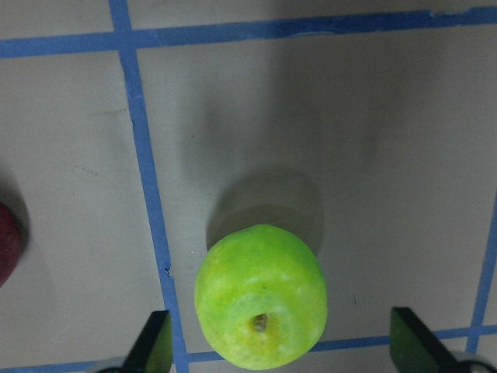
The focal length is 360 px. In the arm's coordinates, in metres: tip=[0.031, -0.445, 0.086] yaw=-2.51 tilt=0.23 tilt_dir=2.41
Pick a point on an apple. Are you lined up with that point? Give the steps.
Apple: pixel (261, 307)
Going straight down, the gripper lands at: (270, 273)
Offset right in the image: about -0.006 m
Offset up in the image: about -0.018 m
Image right, in the arm's axes = (cos(yaw), sin(yaw)) = (cos(-2.51), sin(-2.51)) = (-0.807, -0.590)
Image up, in the arm's axes = (-sin(yaw), cos(yaw)) = (0.590, -0.807)
Move = offset right * image right + offset up * image up = -0.006 * (-0.807, -0.590) + (-0.018) * (0.590, -0.807) = (-0.006, 0.018) m
New position = tip + move = (0.031, -0.445) + (-0.006, 0.018) = (0.025, -0.427) m
Distance to move = sqrt((-0.006)^2 + 0.018^2) = 0.019 m
Lined up (within 0.02 m)? 0.019 < 0.02, so yes
